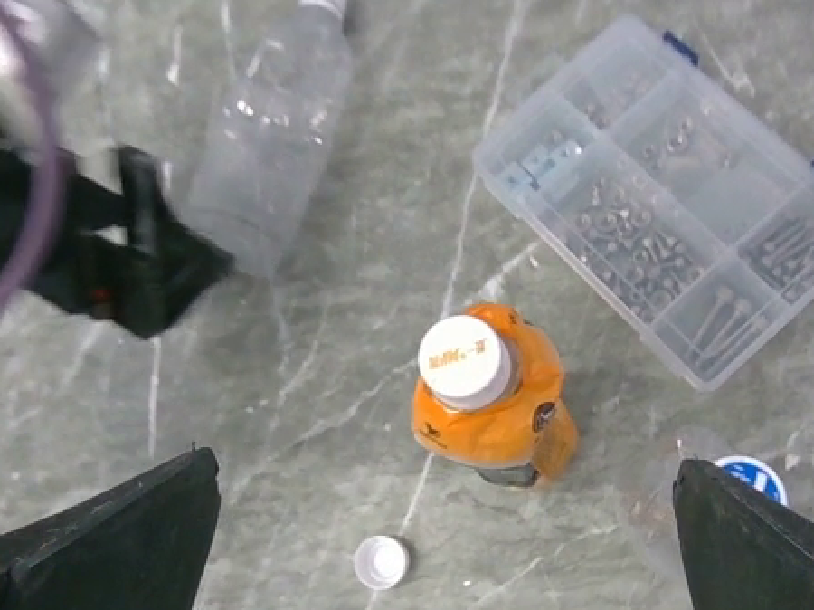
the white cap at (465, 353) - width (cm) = 3
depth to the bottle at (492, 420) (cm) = 29
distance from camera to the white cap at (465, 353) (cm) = 27
